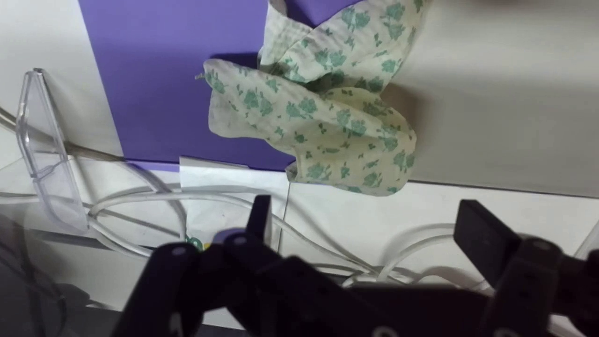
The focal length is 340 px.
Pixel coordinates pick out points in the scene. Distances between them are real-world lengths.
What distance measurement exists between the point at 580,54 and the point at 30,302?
28.22 inches

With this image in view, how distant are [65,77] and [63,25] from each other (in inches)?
2.06

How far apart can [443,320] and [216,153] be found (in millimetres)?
320

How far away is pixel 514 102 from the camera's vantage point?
31.4cm

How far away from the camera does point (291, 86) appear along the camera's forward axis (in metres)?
0.279

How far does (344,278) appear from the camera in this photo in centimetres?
46.4

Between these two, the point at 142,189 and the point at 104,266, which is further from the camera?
the point at 104,266

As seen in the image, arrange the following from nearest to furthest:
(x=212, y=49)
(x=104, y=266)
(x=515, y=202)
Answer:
1. (x=212, y=49)
2. (x=515, y=202)
3. (x=104, y=266)

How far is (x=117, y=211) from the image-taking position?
439 mm

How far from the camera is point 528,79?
302 mm

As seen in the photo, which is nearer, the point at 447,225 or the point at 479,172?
the point at 479,172

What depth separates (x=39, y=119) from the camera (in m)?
0.356

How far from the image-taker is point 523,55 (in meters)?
0.292

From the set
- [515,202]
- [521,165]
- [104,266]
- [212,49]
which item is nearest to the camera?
[212,49]

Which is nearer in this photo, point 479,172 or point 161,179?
point 479,172

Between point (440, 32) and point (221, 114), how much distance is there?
0.653ft

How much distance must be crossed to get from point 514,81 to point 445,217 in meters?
0.165

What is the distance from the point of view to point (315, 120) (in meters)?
0.286

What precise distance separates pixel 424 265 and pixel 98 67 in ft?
1.418

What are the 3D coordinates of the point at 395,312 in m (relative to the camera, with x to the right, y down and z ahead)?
(0.023, 0.035, 0.083)

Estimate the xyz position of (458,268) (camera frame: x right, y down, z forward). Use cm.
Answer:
(20.2, 12.7, 44.2)

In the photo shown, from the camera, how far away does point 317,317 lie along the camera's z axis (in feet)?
0.254

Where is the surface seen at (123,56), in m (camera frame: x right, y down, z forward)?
(-0.166, -0.106, 0.321)
